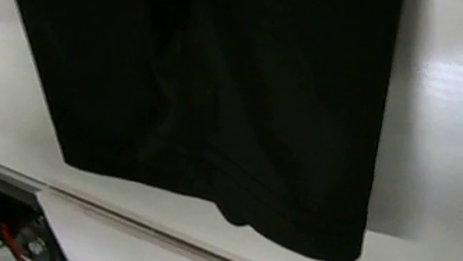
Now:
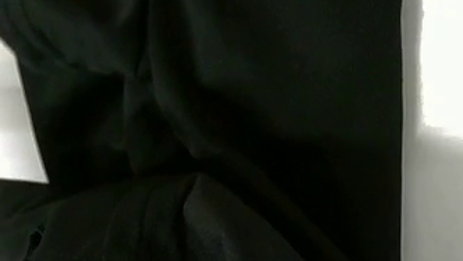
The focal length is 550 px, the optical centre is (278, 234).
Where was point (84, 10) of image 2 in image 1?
out of view
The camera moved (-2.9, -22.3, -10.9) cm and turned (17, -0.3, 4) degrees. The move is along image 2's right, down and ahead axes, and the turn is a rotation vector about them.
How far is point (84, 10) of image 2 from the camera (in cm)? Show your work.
In image 1: out of view, so can't triangulate
Estimated depth ≈ 19.4 cm
